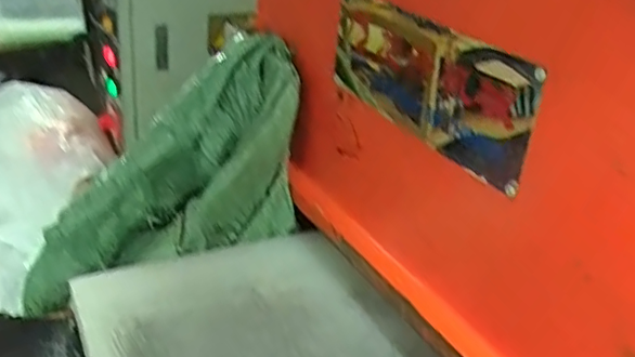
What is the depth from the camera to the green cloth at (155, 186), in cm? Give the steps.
Opposite edges: (288, 49), (26, 317)
Physical size across the line of sight ≈ 45.7 cm
Size in pixels = √((288 - 26)² + (317 - 49)²) = 375 px
Focal length ≈ 650 px
Depth = focal length · physical size / size in pixels = 650 · 45.7 / 375 = 79.2 cm
